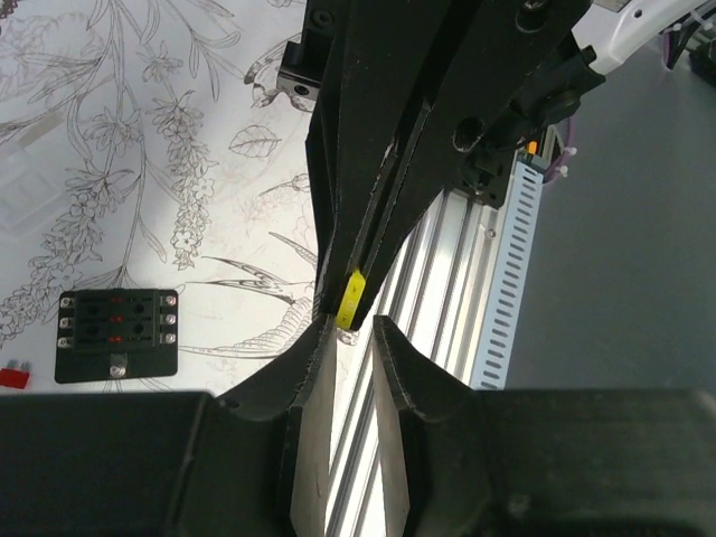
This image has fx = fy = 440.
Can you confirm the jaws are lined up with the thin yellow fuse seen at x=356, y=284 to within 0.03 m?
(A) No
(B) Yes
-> B
